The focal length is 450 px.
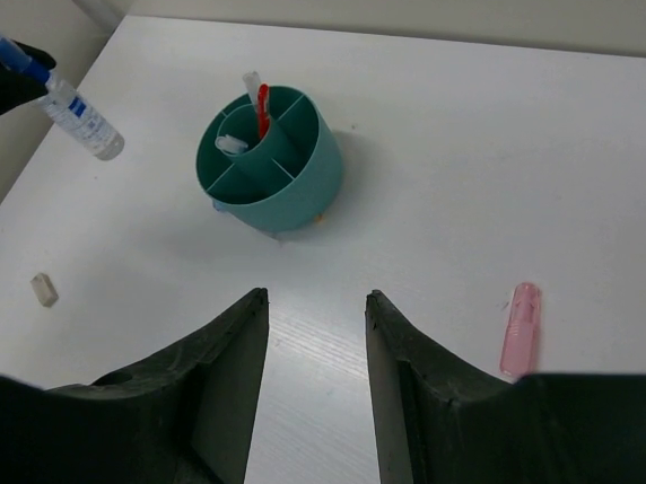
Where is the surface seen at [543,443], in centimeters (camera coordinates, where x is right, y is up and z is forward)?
(1.6, -1.5, 3.2)

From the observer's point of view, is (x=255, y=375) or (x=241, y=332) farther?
(x=255, y=375)

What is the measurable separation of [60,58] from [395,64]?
0.649m

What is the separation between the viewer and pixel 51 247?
67.5 centimetres

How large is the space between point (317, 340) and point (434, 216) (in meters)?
0.179

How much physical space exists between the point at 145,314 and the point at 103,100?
426 mm

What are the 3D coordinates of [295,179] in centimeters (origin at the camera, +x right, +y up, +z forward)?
(-2.7, 6.0, 43.4)

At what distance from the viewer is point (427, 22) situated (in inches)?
21.24

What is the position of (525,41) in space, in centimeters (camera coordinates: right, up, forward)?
(23.3, 23.0, 49.8)

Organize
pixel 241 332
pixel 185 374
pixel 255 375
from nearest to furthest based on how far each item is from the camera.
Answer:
pixel 185 374
pixel 241 332
pixel 255 375

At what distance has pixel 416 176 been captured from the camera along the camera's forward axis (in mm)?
492

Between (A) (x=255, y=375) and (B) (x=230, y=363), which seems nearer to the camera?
(B) (x=230, y=363)

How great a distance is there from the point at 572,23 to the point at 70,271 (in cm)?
70.3

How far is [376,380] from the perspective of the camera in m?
0.114

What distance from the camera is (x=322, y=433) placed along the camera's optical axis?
42.4 cm

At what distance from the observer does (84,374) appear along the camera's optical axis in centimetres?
55.9

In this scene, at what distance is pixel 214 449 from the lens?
0.282ft

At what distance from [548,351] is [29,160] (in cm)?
85.5

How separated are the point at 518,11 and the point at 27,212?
30.26 inches

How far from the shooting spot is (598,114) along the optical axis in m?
0.441

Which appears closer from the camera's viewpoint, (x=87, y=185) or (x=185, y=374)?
(x=185, y=374)

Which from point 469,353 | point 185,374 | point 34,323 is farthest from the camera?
point 34,323

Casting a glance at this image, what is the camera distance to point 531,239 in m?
0.420
